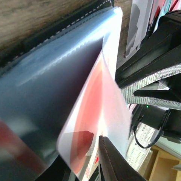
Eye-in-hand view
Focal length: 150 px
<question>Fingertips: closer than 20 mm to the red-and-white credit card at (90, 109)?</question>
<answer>No.</answer>
